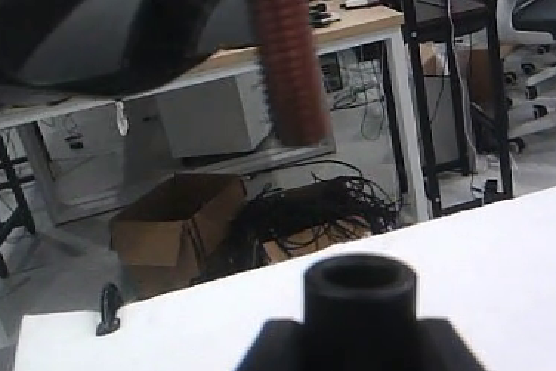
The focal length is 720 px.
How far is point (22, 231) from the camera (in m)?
2.83
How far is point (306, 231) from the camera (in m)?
2.02
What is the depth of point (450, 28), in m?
2.14
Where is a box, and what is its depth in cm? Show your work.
Location: (164, 237)
Edge pixels: (125, 268), (243, 188)
Span in the image = √((243 - 125)² + (268 - 188)²) = 143 px
True span ≈ 42.4 cm
Depth = focal length × true span / span in the image = 720 × 42.4 / 143 = 213.5 cm
